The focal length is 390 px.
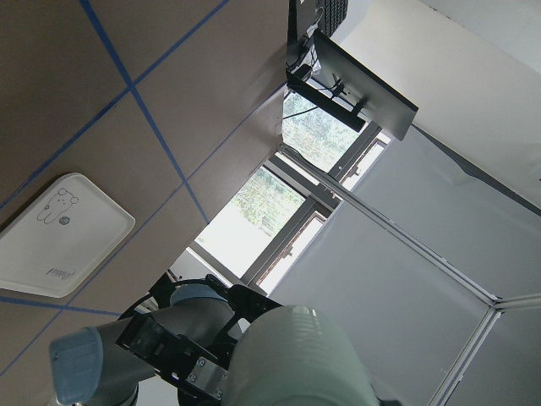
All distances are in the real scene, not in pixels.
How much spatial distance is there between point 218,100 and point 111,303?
655 mm

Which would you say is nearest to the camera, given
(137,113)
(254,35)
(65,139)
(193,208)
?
(65,139)

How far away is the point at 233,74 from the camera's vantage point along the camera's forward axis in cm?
84.2

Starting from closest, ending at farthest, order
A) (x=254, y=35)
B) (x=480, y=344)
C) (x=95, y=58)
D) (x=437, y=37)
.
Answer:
(x=95, y=58), (x=254, y=35), (x=480, y=344), (x=437, y=37)

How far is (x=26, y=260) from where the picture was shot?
672 mm

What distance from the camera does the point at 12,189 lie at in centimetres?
54.9

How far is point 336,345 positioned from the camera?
0.17 meters

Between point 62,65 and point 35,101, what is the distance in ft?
0.19

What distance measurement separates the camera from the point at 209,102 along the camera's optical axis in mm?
832

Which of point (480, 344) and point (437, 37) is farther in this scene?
point (437, 37)

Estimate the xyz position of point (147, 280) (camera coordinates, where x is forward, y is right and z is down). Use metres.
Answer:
(1.234, -0.386, 0.238)

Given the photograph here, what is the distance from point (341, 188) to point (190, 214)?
0.54m

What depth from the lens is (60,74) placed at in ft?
1.61

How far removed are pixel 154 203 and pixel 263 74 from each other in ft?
1.33

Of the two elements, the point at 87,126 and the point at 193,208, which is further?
the point at 193,208

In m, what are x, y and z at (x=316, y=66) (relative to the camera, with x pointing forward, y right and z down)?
(1.366, 0.160, -0.481)

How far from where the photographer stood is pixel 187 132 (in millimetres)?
841

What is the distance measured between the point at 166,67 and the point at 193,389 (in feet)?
1.71

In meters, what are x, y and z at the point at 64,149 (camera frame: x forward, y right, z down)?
(0.581, -0.305, -0.082)

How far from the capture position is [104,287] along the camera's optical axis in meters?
1.00

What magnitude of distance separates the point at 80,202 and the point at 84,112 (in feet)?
0.63

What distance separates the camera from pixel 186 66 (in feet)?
2.27

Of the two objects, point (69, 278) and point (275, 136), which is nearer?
point (69, 278)
